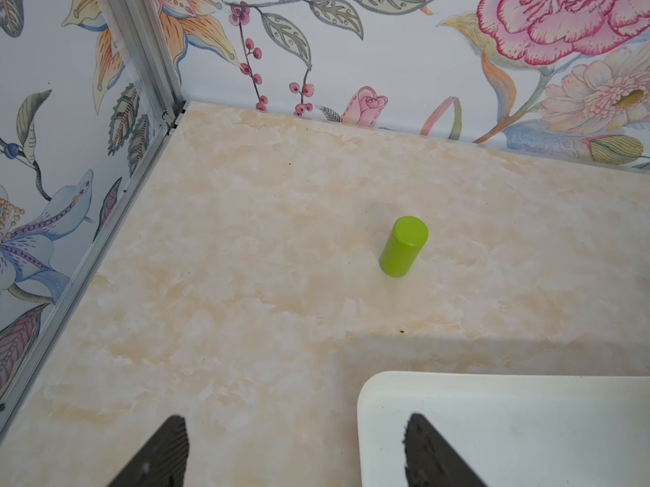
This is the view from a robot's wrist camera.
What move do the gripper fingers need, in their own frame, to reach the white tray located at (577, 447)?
right 21.4 centimetres, down 15.1 centimetres and forward 9.5 centimetres
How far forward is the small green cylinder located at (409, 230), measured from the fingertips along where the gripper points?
19.1 centimetres
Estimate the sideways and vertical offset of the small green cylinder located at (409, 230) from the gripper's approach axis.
right 9.5 centimetres and down 2.2 centimetres
